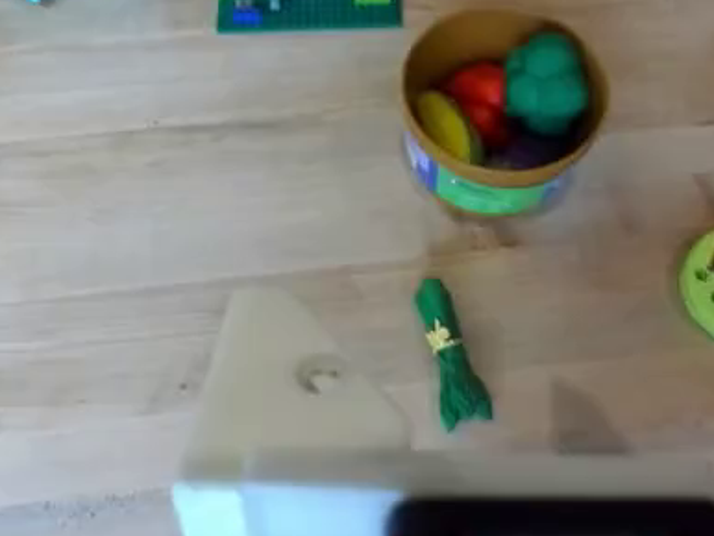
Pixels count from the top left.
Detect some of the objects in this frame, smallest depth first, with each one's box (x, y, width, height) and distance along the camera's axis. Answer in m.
- green string bundle: [414, 279, 78, 152], 0.441 m
- green toy broccoli: [505, 31, 83, 106], 0.454 m
- purple toy eggplant: [488, 131, 89, 39], 0.476 m
- red toy pepper: [444, 63, 67, 87], 0.500 m
- cardboard canister: [401, 11, 208, 205], 0.504 m

